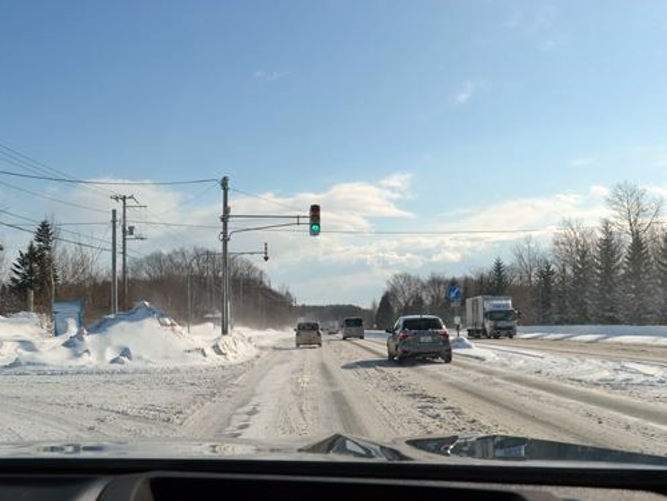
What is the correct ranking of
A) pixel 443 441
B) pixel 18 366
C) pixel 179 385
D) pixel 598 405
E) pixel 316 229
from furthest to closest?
pixel 316 229 → pixel 18 366 → pixel 179 385 → pixel 598 405 → pixel 443 441

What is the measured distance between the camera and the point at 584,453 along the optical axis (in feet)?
10.2

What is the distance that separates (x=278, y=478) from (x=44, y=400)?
528 inches

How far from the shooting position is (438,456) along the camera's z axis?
2881mm

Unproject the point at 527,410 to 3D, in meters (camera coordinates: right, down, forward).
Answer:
(3.40, 2.80, 12.28)

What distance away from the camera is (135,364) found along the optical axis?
24.4 m

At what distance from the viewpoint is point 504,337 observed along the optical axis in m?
59.1

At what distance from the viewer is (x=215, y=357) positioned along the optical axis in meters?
29.0

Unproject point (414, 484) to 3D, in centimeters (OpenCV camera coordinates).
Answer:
(27, 78, 234)

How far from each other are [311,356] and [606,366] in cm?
1552

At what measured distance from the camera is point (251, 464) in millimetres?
2715

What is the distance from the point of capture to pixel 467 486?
227cm

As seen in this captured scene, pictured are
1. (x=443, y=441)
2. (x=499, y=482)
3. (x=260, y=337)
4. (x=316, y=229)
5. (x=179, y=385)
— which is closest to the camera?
(x=499, y=482)

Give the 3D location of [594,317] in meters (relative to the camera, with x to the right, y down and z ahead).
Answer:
(28.16, 7.22, 75.87)

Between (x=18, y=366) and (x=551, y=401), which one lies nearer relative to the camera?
(x=551, y=401)

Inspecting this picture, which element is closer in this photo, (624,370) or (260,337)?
(624,370)

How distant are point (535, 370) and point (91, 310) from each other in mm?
65783

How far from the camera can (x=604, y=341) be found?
44162mm

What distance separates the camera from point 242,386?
58.7 ft

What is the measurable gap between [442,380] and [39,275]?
64.2m

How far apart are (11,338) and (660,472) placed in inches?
1546

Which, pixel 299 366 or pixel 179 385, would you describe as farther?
pixel 299 366

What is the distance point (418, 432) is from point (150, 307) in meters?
23.1
